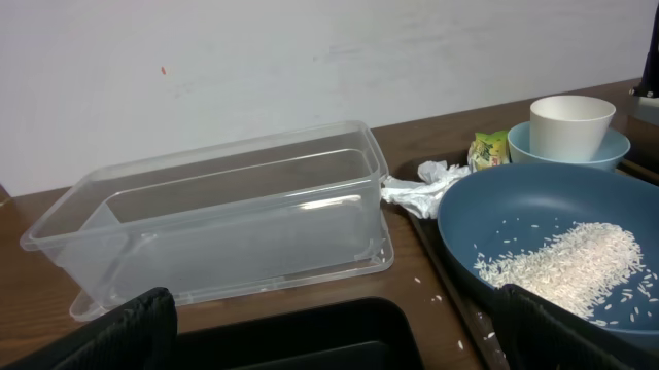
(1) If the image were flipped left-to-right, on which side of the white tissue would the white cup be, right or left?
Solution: left
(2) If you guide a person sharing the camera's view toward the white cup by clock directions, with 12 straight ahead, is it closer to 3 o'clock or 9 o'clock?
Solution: 3 o'clock
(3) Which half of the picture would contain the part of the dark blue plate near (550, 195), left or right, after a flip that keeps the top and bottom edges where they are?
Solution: left
